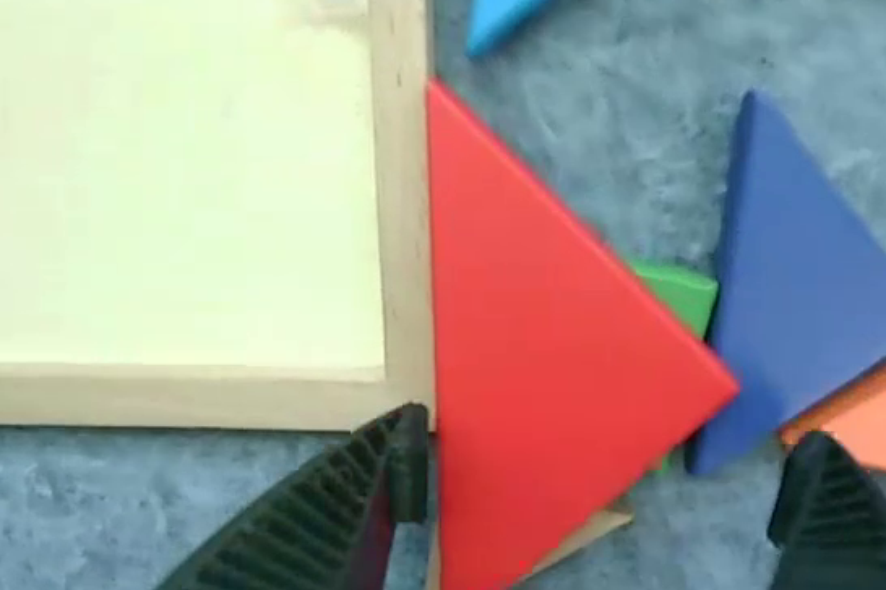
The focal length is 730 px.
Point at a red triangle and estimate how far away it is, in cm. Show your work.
Position in the image: (572, 378)
Edge pixels: (436, 358), (707, 350)
Apparent size = sqrt((707 - 436)^2 + (358 - 350)^2) = 271 px
Real size ≈ 4.5 cm
Depth = focal length * real size / apparent size = 730 * 4.5 / 271 = 12.1 cm
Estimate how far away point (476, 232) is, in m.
0.12
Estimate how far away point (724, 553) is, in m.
0.14
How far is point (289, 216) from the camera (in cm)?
13.6
